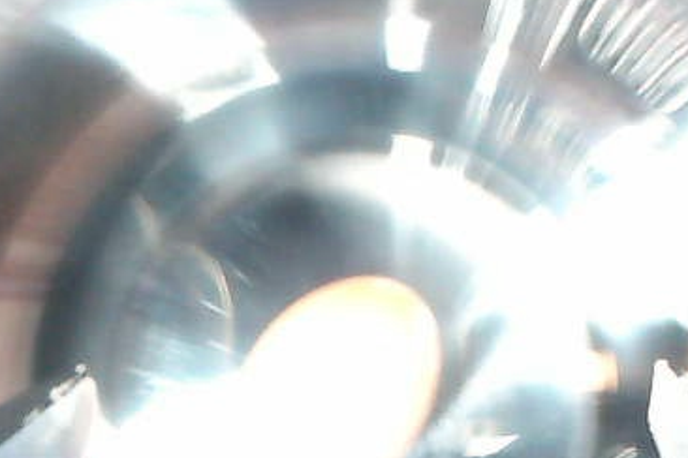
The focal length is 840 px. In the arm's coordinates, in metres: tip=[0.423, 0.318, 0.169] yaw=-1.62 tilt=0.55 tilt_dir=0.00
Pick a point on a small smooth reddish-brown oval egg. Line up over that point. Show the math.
Small smooth reddish-brown oval egg: at (341, 389)
Where the gripper would land: (397, 387)
Offset right in the picture ≈ -0.017 m
Offset up in the picture ≈ -0.001 m
Picture right, in the arm's axes = (cos(yaw), sin(yaw)) = (cos(-1.62), sin(-1.62)) = (-0.049, -0.999)
Picture up, in the arm's axes = (-sin(yaw), cos(yaw)) = (0.999, -0.049)
Move = offset right × picture right + offset up × picture up = -0.017 × (-0.049, -0.999) + (-0.001) × (0.999, -0.049) = (0.000, 0.017) m
New position = tip + move = (0.423, 0.318) + (0.000, 0.017) = (0.423, 0.335) m
Distance to move = √(0.000² + 0.017²) = 0.017 m
Already lined up (within 0.02 m)? 0.017 < 0.02, so yes
